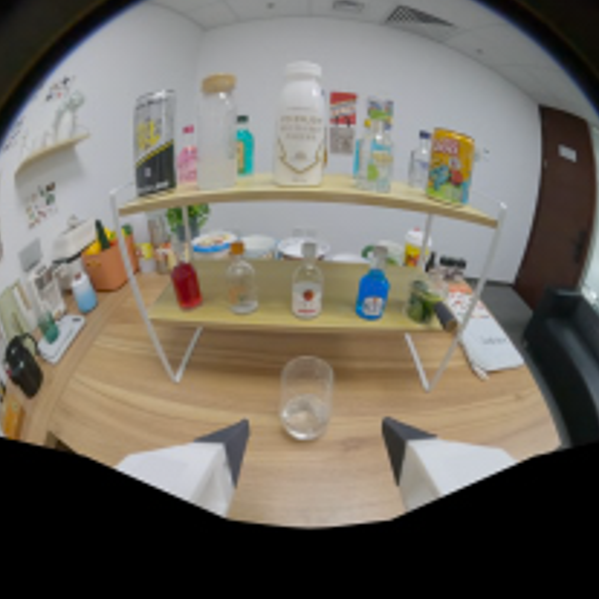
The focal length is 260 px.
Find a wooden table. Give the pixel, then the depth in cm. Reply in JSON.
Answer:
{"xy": [160, 397], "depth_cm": 38.8}

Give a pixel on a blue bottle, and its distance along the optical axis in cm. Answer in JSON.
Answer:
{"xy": [371, 290], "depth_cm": 31.1}

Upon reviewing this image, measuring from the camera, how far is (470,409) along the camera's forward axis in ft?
1.188

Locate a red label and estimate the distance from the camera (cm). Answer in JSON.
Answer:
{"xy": [308, 290], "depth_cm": 30.9}

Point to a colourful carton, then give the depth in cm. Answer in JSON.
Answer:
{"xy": [449, 166], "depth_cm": 21.4}

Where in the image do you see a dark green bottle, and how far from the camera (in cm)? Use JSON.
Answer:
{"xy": [421, 302], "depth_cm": 31.1}

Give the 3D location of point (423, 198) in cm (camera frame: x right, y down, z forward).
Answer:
(14.6, -12.1, 25.7)

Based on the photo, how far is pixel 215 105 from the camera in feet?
0.636

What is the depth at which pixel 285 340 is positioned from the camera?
52.9 centimetres

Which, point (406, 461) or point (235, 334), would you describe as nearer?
point (406, 461)

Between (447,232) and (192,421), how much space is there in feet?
7.973

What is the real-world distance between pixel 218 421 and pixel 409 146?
7.124 feet

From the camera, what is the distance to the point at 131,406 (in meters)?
0.359

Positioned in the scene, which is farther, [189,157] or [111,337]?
[111,337]

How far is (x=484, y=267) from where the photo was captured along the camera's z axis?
0.261 m

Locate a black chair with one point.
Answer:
(583,360)

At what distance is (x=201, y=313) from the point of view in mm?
342

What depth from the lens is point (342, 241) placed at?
2.151 metres

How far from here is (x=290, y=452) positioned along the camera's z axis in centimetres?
32.5

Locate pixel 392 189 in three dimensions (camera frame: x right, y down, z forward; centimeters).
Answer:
(11.3, -13.7, 27.8)

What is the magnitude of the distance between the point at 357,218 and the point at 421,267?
1690 mm

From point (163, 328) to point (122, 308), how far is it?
20.2cm

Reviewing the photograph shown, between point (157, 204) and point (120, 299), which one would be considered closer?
point (157, 204)
